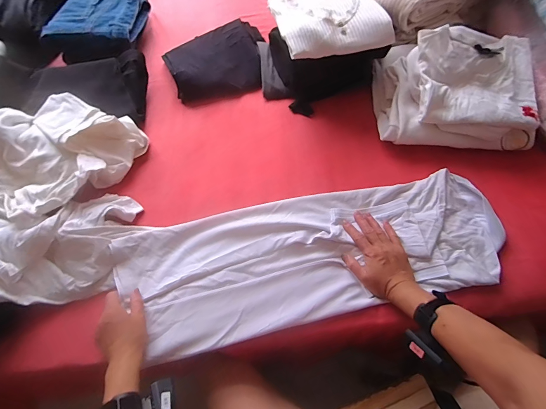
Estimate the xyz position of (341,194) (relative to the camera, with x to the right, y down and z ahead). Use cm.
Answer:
(14.1, -2.1, 65.4)

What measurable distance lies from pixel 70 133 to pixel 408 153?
693mm

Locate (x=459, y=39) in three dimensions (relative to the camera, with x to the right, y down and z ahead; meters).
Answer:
(0.388, -0.342, 0.656)

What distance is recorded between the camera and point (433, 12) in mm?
754

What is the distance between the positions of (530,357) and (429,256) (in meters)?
0.258

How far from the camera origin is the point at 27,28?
2.665 feet

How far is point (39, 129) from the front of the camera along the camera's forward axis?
64.0cm

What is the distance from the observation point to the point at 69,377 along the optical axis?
3.427 ft

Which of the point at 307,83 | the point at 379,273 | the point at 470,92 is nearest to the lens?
the point at 379,273

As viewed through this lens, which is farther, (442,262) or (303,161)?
(303,161)

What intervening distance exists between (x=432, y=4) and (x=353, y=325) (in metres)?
0.736

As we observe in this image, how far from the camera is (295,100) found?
75.3 cm

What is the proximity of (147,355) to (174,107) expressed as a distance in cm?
54.5

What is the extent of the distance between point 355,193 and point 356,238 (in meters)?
0.097

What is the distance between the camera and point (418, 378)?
63.5cm

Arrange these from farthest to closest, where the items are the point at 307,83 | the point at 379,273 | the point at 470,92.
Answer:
1. the point at 307,83
2. the point at 470,92
3. the point at 379,273

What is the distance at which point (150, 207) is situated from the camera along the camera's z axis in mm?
669

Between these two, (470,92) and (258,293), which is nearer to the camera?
(258,293)

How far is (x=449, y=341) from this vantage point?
417mm

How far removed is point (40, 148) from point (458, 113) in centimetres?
83.9

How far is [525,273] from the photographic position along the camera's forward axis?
594mm

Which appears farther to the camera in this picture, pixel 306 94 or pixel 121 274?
pixel 306 94

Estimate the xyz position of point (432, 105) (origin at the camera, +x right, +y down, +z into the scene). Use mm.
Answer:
(325, -201, 644)
